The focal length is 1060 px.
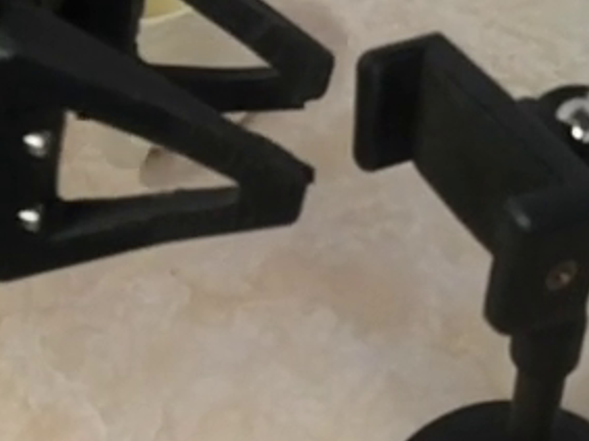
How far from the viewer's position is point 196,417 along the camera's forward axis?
18.17 inches

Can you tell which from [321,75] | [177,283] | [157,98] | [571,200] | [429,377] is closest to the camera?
[571,200]

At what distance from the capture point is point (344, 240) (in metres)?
0.528

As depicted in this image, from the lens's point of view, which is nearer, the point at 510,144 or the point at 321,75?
the point at 510,144

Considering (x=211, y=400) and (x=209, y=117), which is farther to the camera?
(x=211, y=400)

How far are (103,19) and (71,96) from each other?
0.264 feet

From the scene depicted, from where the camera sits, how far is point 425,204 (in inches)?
21.29

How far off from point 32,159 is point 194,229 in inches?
1.75

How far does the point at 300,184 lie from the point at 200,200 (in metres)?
0.024

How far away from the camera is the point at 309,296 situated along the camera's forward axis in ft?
1.657

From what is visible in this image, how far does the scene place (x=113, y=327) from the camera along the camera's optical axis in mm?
501

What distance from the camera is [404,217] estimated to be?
1.758ft

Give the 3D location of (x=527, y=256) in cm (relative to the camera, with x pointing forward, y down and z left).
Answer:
(21.2, 0.7, -4.7)

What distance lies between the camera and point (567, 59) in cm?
61.1

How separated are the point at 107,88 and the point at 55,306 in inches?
12.16

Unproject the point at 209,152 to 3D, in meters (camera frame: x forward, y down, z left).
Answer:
(0.238, -0.015, 0.019)

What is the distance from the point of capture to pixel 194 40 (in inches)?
21.46

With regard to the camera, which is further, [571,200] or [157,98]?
[157,98]

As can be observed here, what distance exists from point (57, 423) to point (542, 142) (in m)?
0.308

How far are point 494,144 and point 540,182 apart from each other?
0.017 meters

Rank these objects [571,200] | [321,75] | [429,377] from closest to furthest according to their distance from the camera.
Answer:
[571,200] < [321,75] < [429,377]

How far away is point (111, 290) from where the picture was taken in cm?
51.8

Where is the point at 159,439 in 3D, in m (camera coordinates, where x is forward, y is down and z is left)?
(0.454, 0.096, 0.058)
